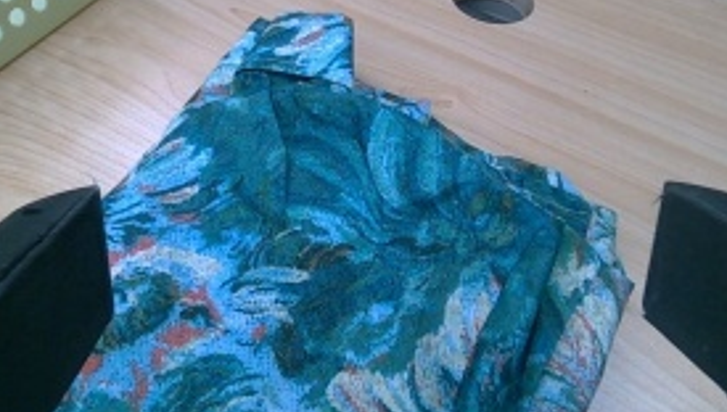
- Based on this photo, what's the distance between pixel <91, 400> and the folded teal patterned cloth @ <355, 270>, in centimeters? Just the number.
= 10
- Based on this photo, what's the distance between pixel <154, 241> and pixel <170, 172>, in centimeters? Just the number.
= 3
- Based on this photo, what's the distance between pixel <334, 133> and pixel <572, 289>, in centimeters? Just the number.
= 11
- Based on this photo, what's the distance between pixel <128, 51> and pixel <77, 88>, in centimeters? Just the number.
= 4
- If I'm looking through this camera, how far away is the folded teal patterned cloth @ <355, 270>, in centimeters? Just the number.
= 22
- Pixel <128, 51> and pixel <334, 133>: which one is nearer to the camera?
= pixel <334, 133>
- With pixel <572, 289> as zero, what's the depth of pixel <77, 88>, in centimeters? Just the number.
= 8
